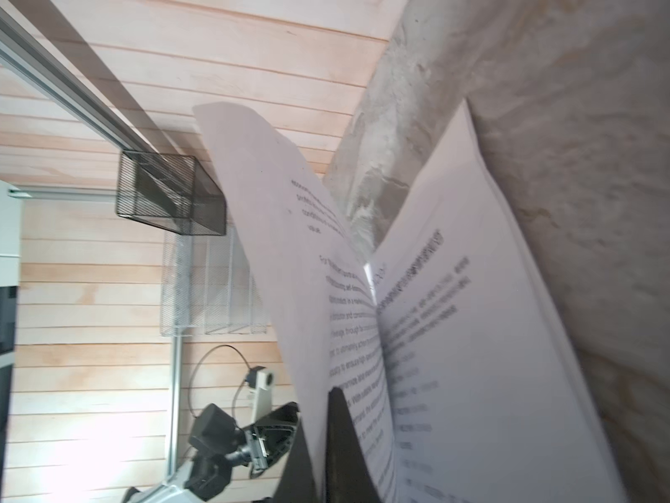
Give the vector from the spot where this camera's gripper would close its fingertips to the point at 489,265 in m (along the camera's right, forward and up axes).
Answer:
(0.073, 0.030, 0.043)

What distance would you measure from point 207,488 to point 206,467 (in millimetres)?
34

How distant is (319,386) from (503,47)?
14.2 cm

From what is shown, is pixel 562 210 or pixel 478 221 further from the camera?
pixel 478 221

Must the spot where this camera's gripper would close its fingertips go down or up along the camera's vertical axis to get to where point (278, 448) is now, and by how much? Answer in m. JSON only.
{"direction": "down", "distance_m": 0.252}

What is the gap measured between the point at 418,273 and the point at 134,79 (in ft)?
1.471

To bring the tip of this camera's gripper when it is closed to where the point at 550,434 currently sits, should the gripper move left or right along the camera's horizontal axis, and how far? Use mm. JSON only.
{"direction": "right", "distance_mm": 77}

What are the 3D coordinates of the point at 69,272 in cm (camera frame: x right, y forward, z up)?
(-84.4, 84.0, -6.2)

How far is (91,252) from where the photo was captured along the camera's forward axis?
2.801ft

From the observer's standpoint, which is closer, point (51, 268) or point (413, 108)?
point (413, 108)

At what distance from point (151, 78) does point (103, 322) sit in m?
0.818

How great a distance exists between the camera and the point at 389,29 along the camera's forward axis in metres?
0.282

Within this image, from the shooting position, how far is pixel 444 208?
15.9 centimetres

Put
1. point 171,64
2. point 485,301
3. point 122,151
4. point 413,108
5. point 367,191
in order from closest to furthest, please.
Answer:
point 485,301, point 413,108, point 367,191, point 171,64, point 122,151

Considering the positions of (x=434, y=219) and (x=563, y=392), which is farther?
(x=434, y=219)

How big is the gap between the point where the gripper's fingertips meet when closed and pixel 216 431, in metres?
0.516

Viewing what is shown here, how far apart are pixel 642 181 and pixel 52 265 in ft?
4.031

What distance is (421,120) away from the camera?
7.39 inches

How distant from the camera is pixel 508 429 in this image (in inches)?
4.48

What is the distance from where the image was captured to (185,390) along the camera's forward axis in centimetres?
91.1

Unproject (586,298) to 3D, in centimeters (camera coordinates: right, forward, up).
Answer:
(7.3, 8.7, -1.3)

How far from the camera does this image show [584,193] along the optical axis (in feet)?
0.289

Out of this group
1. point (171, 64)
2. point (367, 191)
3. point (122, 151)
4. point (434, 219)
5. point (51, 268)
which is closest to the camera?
point (434, 219)

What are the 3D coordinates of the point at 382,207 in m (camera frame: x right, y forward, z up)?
(0.042, 0.256, 0.037)

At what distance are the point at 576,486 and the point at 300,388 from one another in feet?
0.293

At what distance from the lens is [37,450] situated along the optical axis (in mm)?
809

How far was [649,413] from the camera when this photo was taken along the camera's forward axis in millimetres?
73
